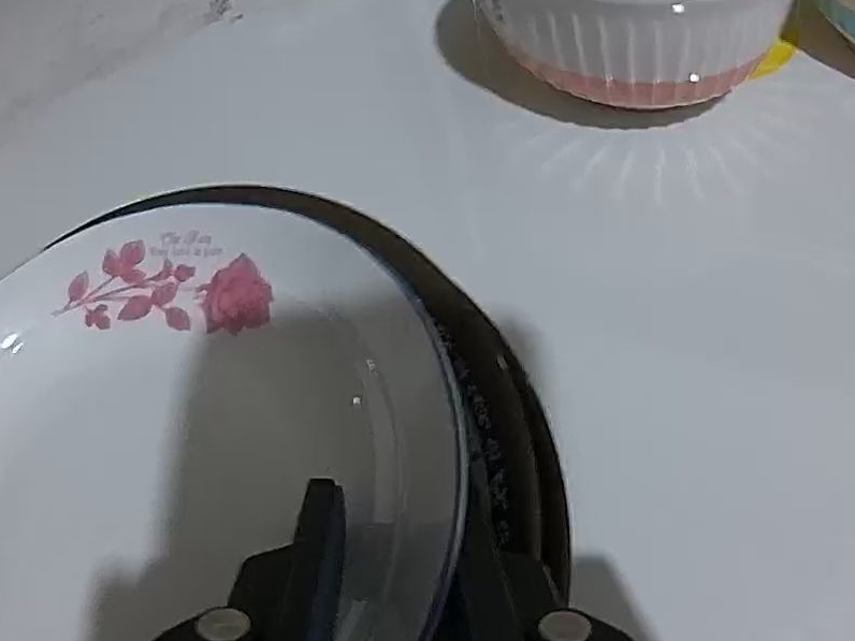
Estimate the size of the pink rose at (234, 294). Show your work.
Real size: about 1.8 cm
Edges: (226, 265), (244, 329)
Apparent size = sqrt((244 - 226)^2 + (329 - 265)^2) = 66 px
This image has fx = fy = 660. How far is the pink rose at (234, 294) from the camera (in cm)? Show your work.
Distance = focal length * real size / apparent size = 660 * 1.8 / 66 = 18.0 cm
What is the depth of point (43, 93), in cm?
33.2
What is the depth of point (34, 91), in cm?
33.7
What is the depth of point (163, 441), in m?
0.163
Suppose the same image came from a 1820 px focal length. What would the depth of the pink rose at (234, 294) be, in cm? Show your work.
Distance = focal length * real size / apparent size = 1820 * 1.8 / 66 = 49.6 cm
